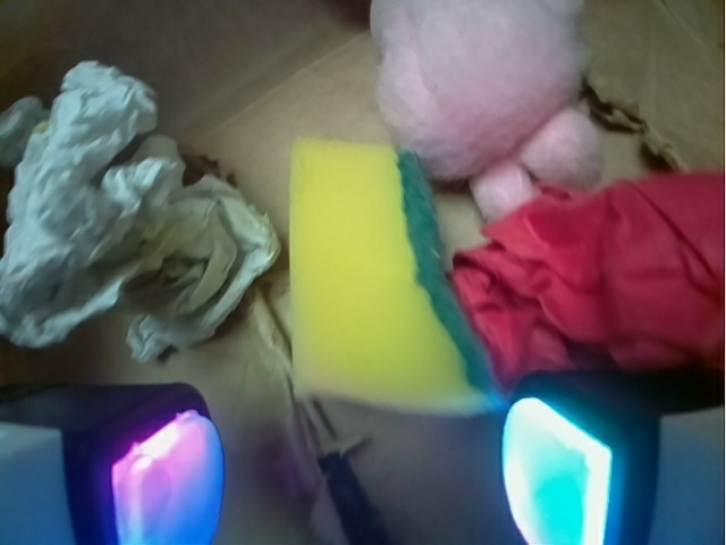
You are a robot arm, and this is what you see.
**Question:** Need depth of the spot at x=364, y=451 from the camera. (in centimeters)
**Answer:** Approximately 9.3 cm.

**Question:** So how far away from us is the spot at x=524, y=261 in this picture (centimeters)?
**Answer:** Roughly 7.2 cm.

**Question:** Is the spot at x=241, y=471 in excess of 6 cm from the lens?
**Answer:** yes

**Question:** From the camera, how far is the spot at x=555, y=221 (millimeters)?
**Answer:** Maybe 71 mm.

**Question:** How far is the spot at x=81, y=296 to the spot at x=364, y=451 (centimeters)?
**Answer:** 7.2 cm

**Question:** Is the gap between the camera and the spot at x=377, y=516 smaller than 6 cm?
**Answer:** no

